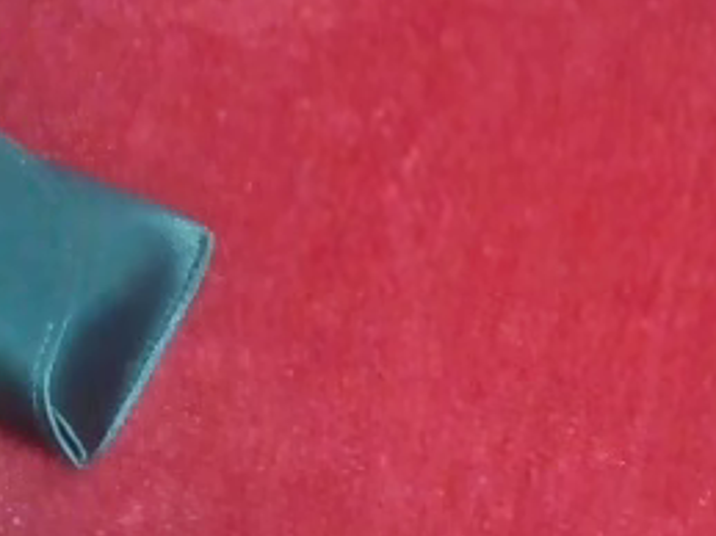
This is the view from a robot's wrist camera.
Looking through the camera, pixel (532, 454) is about forty centimetres away.
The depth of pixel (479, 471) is forty centimetres.
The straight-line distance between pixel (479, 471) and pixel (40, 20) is nineteen centimetres.
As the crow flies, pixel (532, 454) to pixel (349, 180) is nine centimetres.
